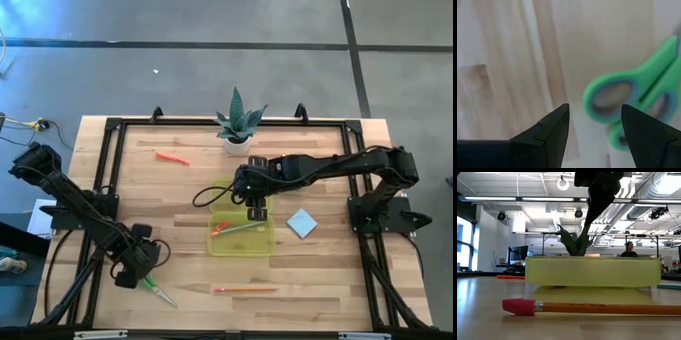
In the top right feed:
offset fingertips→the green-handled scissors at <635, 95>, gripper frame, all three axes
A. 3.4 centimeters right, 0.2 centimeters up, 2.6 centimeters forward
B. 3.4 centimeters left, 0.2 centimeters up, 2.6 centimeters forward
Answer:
A
